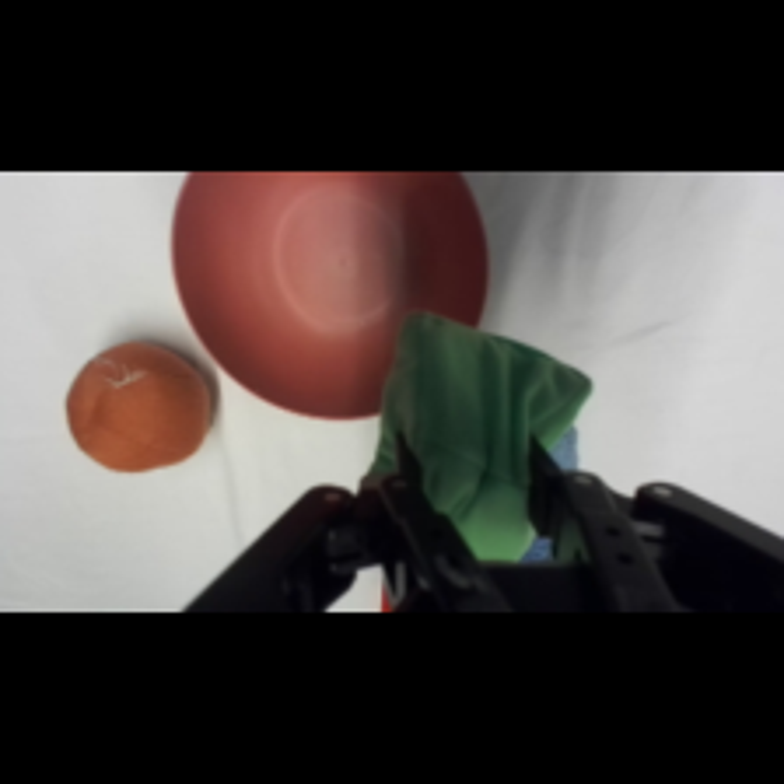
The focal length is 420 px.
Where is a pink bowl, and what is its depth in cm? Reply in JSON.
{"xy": [302, 288], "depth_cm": 29.2}
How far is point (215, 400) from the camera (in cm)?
33.7
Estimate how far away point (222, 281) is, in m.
0.26
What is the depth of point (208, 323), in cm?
25.6
